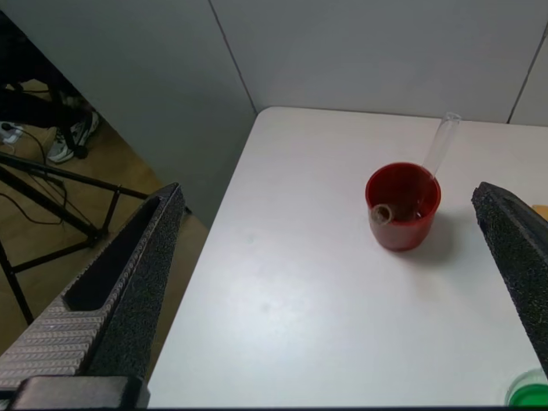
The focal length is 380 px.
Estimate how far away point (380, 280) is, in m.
0.47
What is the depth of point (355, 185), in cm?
54.5
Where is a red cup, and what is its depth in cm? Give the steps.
Pixel: (404, 189)
Endpoints: (398, 163), (411, 248)
Size in the image = √((411 − 398)² + (248 − 163)²) = 86 px
Real size ≈ 10.3 cm
Depth = focal length × real size ÷ size in the image = 380 × 10.3 ÷ 86 = 45.5 cm
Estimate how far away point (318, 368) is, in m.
0.43
